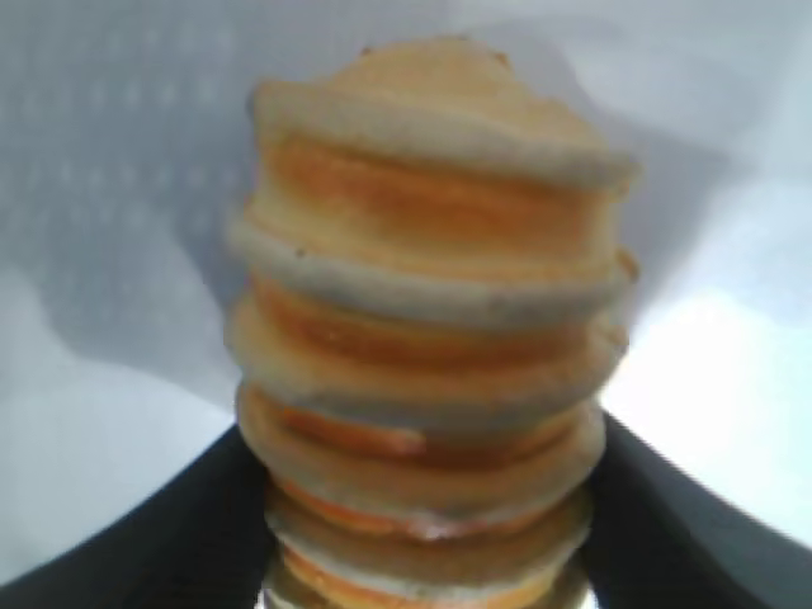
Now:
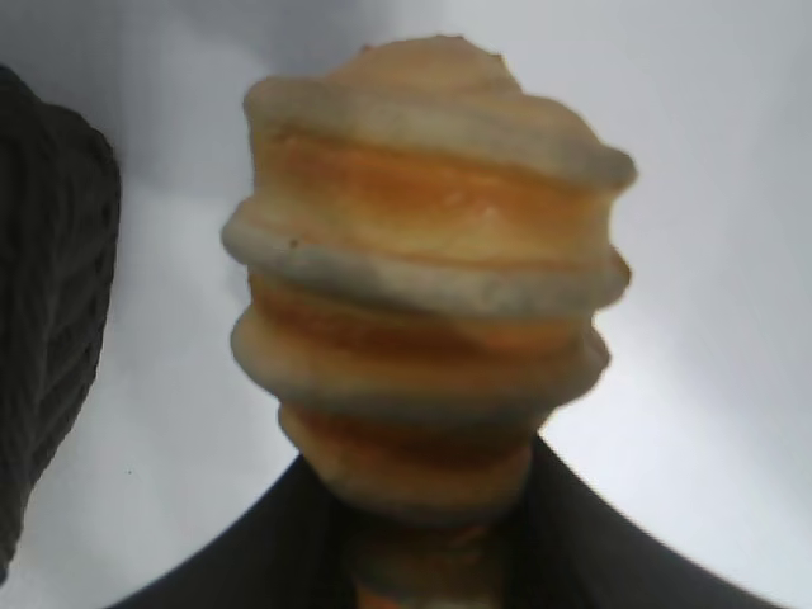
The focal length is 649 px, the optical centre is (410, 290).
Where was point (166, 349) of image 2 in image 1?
out of view
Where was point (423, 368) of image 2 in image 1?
moved
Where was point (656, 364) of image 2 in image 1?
[749, 490]
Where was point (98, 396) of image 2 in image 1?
out of view
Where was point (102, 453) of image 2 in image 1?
out of view
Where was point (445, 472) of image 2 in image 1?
moved
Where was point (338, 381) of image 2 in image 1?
moved
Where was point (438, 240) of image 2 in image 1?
moved
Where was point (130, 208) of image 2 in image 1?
out of view
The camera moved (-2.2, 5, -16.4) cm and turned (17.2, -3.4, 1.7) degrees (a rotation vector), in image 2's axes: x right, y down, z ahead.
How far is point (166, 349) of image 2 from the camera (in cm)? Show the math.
Match in image 1: out of view, so can't triangulate
Depth by eye ~ 30.0 cm
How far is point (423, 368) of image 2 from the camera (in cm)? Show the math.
Match in image 1: it moved, so can't triangulate
Depth by eye ~ 7.5 cm
